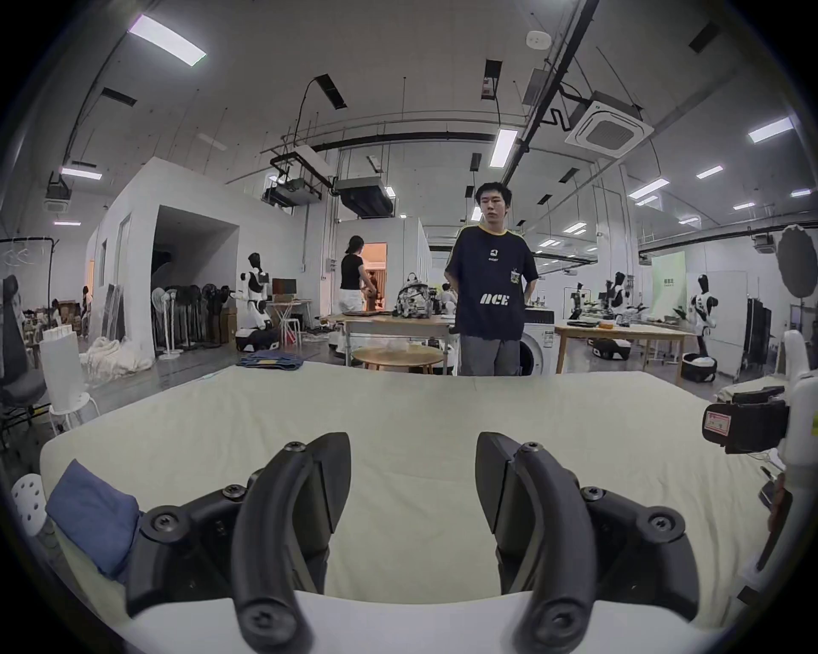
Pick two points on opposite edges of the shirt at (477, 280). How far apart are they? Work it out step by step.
Real span ≈ 45.7 cm
Edge pixels: (446, 271), (523, 293)
Span in pixels = √((523 - 446)² + (293 - 271)²) = 80 px
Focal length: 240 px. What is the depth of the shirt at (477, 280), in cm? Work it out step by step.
Depth = focal length · real span / span in pixels = 240 · 45.7 / 80 = 137.1 cm
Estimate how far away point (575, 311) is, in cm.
556.1
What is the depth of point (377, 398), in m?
0.715
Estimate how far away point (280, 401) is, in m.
0.612
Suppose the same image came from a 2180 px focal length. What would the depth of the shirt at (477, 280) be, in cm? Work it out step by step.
Depth = focal length · real span / span in pixels = 2180 · 45.7 / 80 = 1245.3 cm
